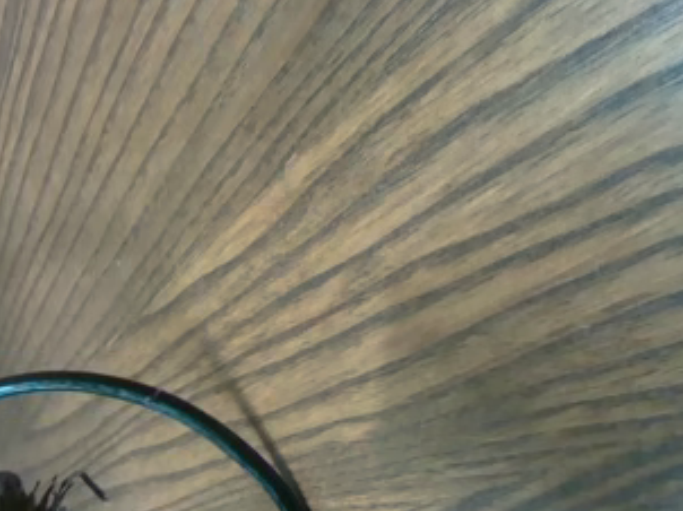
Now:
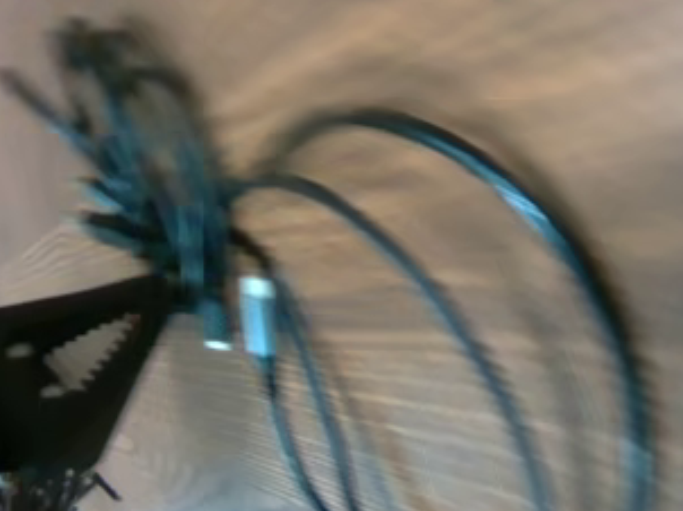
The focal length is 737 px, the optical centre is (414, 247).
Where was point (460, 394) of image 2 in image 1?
out of view
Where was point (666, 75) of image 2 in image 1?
[302, 399]
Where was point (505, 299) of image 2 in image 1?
out of view
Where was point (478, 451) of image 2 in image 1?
out of view
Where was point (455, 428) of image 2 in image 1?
out of view
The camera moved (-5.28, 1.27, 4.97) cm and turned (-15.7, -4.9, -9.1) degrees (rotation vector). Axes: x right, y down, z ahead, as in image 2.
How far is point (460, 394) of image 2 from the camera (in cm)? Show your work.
Match in image 1: out of view, so can't triangulate
Depth by eye ≈ 19.1 cm
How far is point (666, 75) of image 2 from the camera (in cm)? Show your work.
Match in image 1: (302, 399)
Lens distortion: small
With the camera's turn undone = (302, 399) rotated by (15.7, 4.9, 9.1) degrees = (361, 181)
Shift in x = 361 − 666 = -305 px
Pixels from centre = 361 − 414 = -53 px
Depth = (focal length × move right − pixels from centre × move ahead) ÷ shift = (737 × (-5.28) − (-53) × 4.97) ÷ (-305) = (-3891.36 − (-263.41)) ÷ (-305) = -3627.95 ÷ (-305) = 11.9 cm
